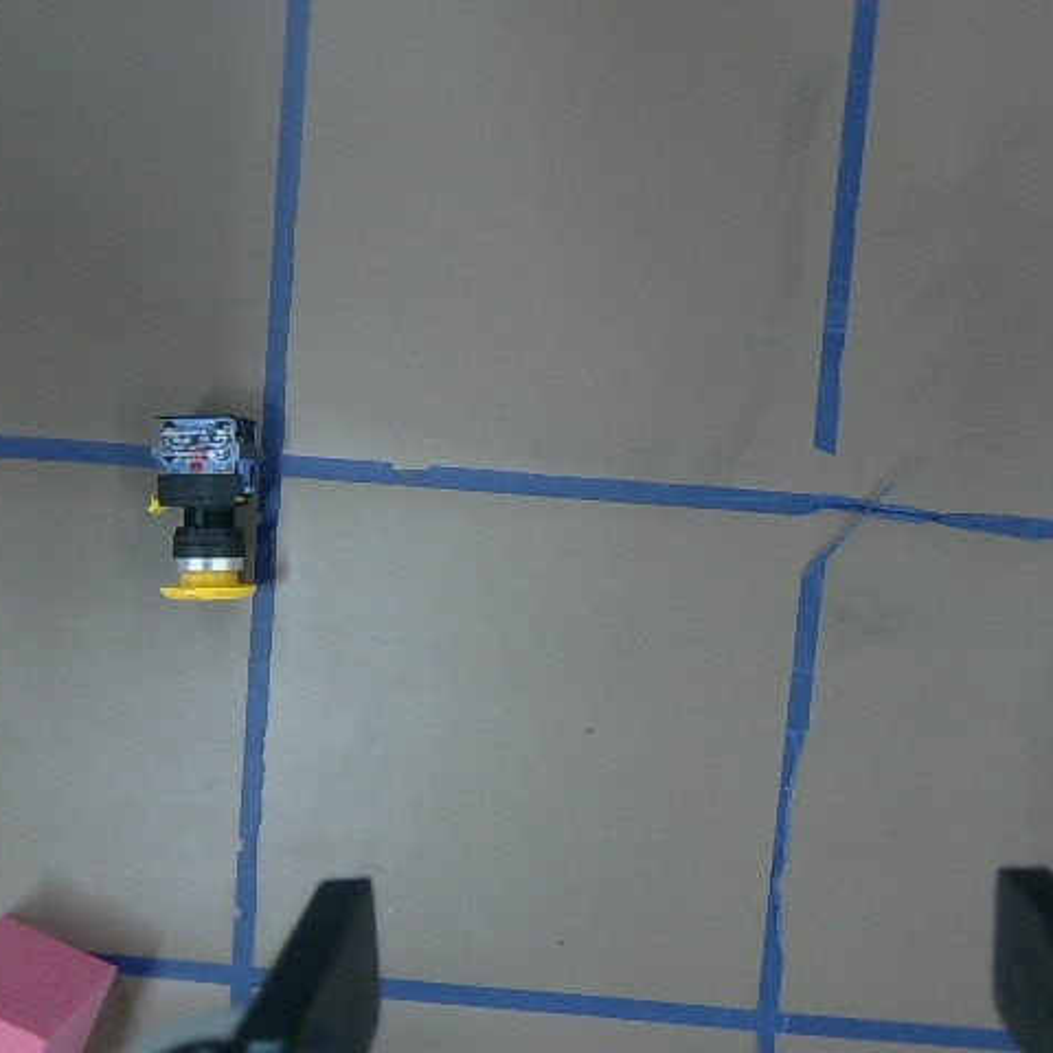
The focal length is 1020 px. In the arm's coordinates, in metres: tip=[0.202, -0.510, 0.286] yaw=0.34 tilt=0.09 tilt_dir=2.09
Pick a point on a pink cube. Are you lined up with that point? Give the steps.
Pink cube: pixel (16, 992)
Going straight down, the gripper lands at: (647, 647)
Error right in the image ≈ -0.270 m
Error up in the image ≈ -0.137 m
Image right, in the arm's axes = (cos(yaw), sin(yaw)) = (cos(0.34), sin(0.34)) = (0.943, 0.333)
Image up, in the arm's axes = (-sin(yaw), cos(yaw)) = (-0.333, 0.943)
Move = error right × image right + error up × image up = -0.270 × (0.943, 0.333) + (-0.137) × (-0.333, 0.943) = (-0.209, -0.219) m
Target = tip + move = (0.202, -0.510) + (-0.209, -0.219) = (-0.007, -0.729) m
Distance to move = √((-0.209)² + (-0.219)²) = 0.303 m
Lined up (within 0.02 m)? 0.303 ≥ 0.02, so no
